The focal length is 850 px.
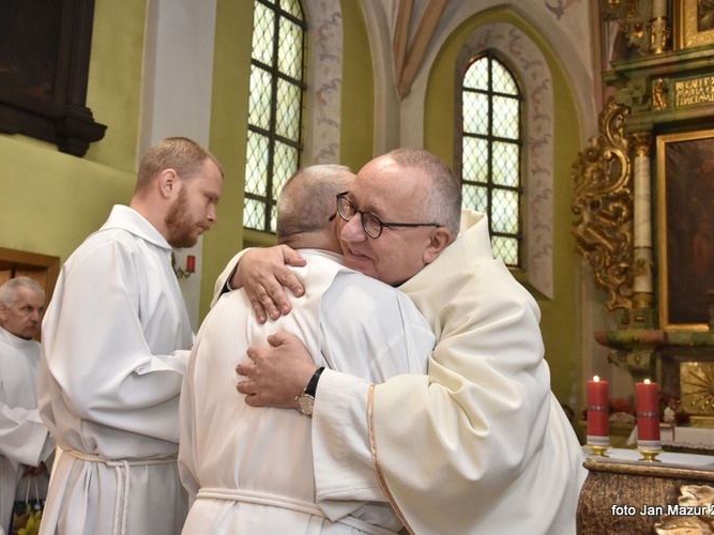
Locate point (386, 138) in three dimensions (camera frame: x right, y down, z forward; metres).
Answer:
(0.34, -1.47, 9.71)

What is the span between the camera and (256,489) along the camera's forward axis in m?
1.76

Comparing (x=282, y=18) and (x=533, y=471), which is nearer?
(x=533, y=471)

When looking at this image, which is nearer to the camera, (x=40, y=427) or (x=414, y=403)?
(x=414, y=403)

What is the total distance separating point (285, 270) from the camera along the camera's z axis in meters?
1.87

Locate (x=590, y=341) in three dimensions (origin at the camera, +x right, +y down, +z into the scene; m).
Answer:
(2.91, 0.93, 10.59)

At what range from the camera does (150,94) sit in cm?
646

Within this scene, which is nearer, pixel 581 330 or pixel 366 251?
pixel 366 251

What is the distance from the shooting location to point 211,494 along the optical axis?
1.83 meters

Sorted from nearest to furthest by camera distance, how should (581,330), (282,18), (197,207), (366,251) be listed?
(366,251) < (197,207) < (282,18) < (581,330)

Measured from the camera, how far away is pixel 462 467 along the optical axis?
163cm

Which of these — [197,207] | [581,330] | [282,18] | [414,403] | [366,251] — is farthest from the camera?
[581,330]

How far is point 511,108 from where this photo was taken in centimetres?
1152

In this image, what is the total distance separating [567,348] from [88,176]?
268 inches

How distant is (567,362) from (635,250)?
6.62 feet

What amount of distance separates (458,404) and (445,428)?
0.05 meters

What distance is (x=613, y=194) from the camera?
958 centimetres

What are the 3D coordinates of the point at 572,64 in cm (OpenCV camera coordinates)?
(284, -268, 1120)

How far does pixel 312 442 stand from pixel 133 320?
1167 millimetres

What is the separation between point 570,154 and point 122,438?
30.9 feet

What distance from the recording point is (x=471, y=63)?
36.8 ft

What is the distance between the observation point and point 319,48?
935 centimetres

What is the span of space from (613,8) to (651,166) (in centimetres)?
193
